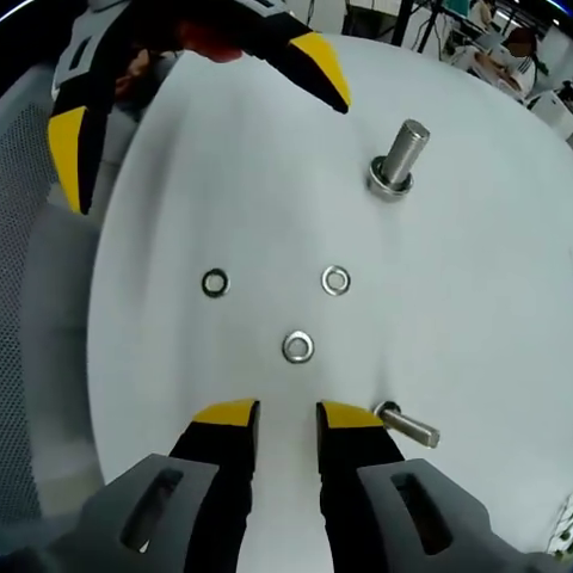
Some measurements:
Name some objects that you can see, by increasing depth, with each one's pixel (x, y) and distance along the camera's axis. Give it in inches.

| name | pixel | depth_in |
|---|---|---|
| silver metal bolt | [388, 412] | 5.1 |
| silver metal washer | [297, 347] | 6.0 |
| silver metal bolt | [390, 177] | 6.2 |
| silver metal washer | [336, 281] | 6.4 |
| silver metal washer | [377, 185] | 6.6 |

